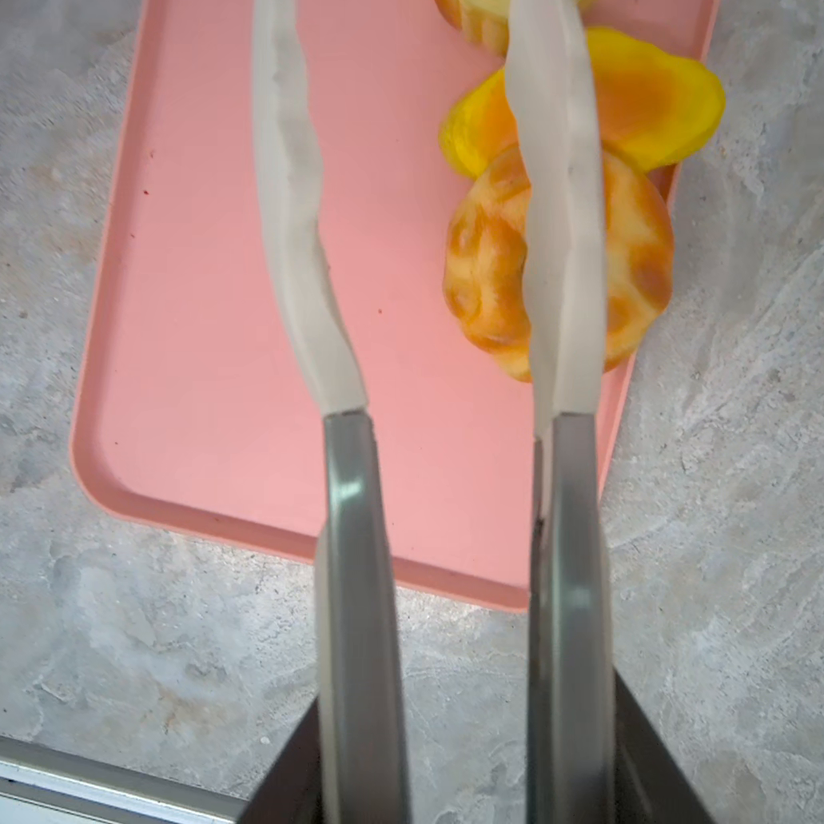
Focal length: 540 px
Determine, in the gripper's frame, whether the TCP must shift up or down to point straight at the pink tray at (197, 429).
down
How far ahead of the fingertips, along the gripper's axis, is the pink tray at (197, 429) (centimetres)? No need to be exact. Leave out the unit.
18
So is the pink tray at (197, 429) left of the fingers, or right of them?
left
